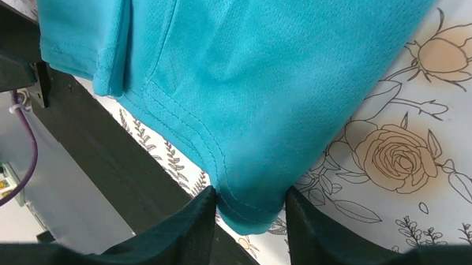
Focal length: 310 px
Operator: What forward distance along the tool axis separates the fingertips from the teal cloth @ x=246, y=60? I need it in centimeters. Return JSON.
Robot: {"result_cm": 3.1}
